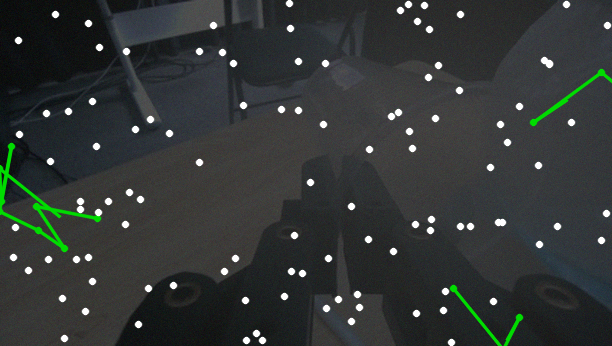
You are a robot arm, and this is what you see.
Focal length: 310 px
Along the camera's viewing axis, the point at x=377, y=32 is 141.9 centimeters out.
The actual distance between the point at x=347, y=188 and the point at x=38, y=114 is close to 197.7 centimeters.
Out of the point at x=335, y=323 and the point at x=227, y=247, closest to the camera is the point at x=335, y=323.
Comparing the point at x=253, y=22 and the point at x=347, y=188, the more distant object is the point at x=253, y=22.
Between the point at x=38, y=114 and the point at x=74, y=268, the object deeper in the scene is the point at x=38, y=114.
